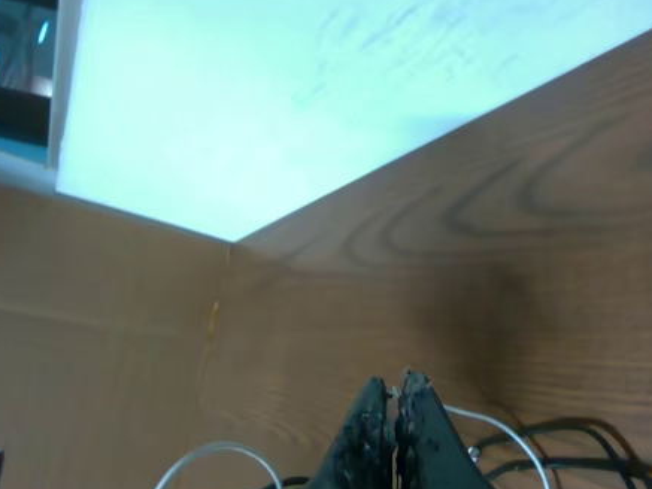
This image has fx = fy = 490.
(1) Judge whether the point at (54,164) lies more than 600 millimetres away from the camera. Reply YES or NO.
Solution: YES
(2) Judge whether the point at (2,255) lies more than 400 millimetres away from the camera. Reply YES or NO.
Solution: YES
(3) Judge whether the point at (158,87) lies more than 800 millimetres away from the camera. Reply YES or NO.
Solution: NO
(4) Judge whether the point at (367,286) lies more than 1000 millimetres away from the camera. Reply YES or NO.
Solution: NO
(5) Judge whether the point at (491,11) lies more than 860 millimetres away from the camera. Reply YES or NO.
Solution: NO
(6) Judge whether the point at (607,267) lies more than 500 millimetres away from the camera. Reply YES or NO.
Solution: NO
